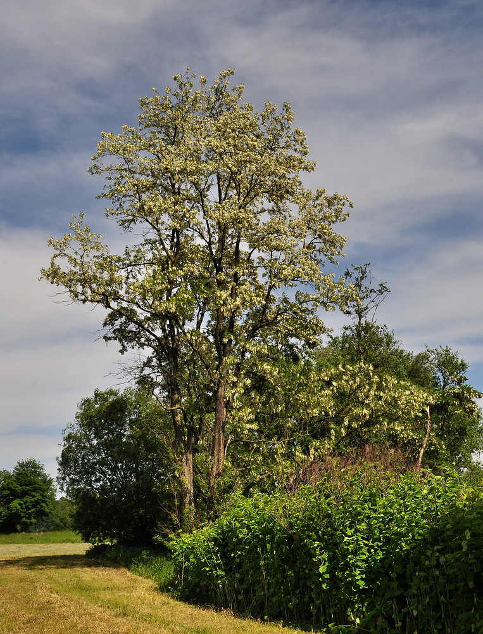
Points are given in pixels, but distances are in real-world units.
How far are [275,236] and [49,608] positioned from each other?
13775 millimetres

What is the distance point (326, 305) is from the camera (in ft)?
64.0

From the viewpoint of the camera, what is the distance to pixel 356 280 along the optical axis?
26688 mm

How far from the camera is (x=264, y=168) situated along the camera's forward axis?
19.1m

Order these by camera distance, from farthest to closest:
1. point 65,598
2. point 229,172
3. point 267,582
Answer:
point 229,172 → point 65,598 → point 267,582

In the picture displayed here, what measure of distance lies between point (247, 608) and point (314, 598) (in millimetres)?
2306

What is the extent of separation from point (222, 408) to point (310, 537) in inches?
400

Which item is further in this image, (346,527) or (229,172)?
(229,172)

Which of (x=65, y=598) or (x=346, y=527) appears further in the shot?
(x=65, y=598)

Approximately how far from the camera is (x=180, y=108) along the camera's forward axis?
68.8 ft

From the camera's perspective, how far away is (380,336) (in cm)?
3450

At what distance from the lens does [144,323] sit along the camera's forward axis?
19.6 m

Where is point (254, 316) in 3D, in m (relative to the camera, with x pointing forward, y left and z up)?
(19.94, -0.52, 0.01)

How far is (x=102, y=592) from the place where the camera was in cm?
1252

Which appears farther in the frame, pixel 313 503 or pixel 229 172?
pixel 229 172

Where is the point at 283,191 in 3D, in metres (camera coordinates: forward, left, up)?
(20.00, -1.72, 5.17)

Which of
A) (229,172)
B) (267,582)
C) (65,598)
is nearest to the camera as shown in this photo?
(267,582)

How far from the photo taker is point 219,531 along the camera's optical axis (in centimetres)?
1112

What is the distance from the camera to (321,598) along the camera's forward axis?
7801 mm

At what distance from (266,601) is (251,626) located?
2.11ft

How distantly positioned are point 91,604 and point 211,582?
8.96 feet

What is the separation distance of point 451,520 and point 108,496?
20.9 metres

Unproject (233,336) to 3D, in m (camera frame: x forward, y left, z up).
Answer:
(19.19, 0.30, -0.79)
